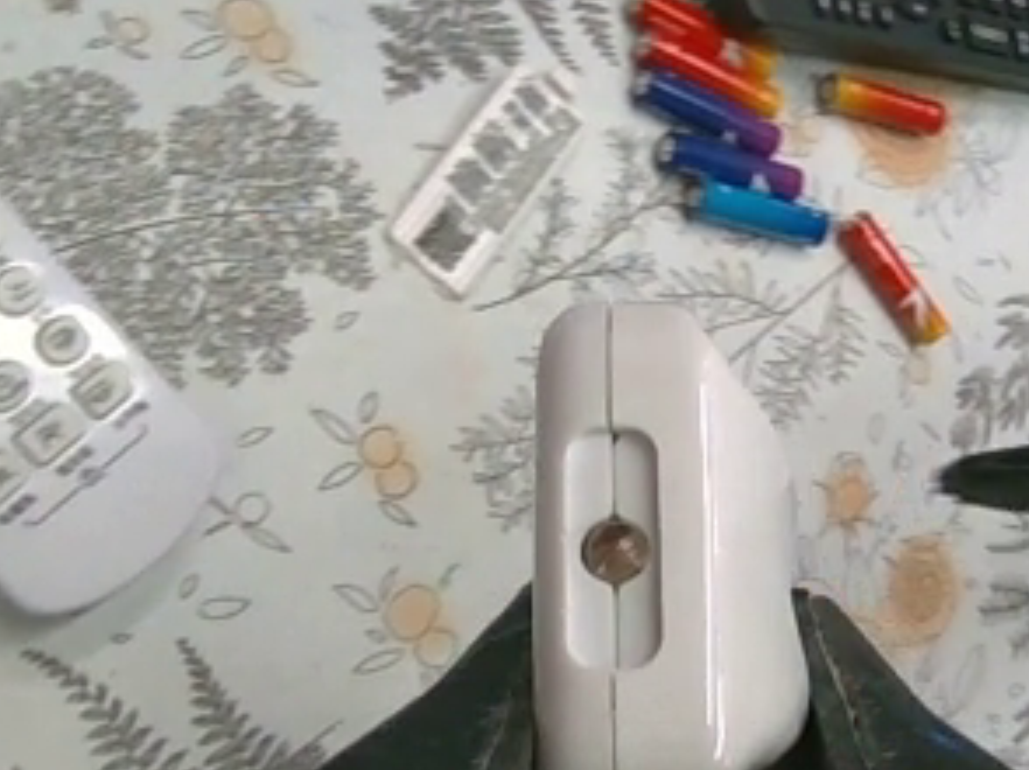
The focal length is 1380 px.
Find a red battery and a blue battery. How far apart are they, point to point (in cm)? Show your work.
Red battery: pixel (873, 253), depth ≈ 38.6 cm
Blue battery: pixel (663, 92), depth ≈ 34.6 cm
Difference across the image ≈ 6.7 cm
Depth difference = 38.6 - 34.6 = 4.0 cm
Distance = sqrt(difference across the image^2 + depth difference^2) = sqrt(6.7^2 + 4.0^2) = 7.8 cm
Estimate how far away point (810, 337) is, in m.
0.377
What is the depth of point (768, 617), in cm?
10.7
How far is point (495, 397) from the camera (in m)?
0.317
